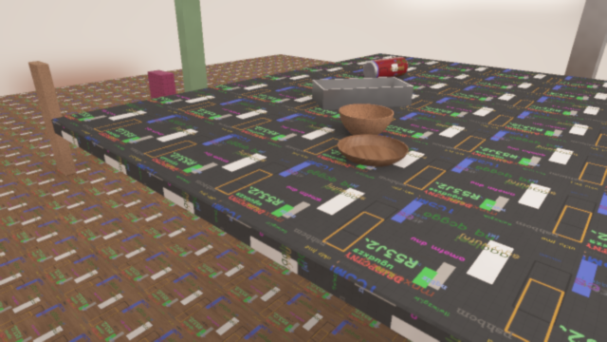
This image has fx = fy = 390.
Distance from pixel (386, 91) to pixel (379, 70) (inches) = 9.9
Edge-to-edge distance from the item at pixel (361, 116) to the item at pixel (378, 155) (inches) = 0.5
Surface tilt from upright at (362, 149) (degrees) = 89
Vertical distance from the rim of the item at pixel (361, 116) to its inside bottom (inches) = 1.4
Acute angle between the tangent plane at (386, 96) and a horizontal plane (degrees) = 90
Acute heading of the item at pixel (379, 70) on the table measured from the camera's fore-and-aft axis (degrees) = 53
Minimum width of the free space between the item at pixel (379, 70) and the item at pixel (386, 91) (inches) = 5.4
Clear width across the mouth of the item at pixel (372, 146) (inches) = 3.9
